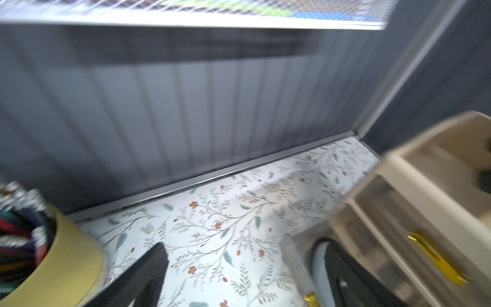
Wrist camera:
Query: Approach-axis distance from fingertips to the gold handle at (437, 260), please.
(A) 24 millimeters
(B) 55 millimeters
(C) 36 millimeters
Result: B
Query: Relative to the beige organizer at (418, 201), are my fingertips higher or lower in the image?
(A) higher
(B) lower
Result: B
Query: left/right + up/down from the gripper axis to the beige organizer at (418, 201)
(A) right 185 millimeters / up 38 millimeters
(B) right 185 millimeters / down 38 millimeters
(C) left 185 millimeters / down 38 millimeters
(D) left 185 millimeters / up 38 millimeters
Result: B
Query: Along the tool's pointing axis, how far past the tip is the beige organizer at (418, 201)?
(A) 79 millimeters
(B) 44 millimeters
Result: A
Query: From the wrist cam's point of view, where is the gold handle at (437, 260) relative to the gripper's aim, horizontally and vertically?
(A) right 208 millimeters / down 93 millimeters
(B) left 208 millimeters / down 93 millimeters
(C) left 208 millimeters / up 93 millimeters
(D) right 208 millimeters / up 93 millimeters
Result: A
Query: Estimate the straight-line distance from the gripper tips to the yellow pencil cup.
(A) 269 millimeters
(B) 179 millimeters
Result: A
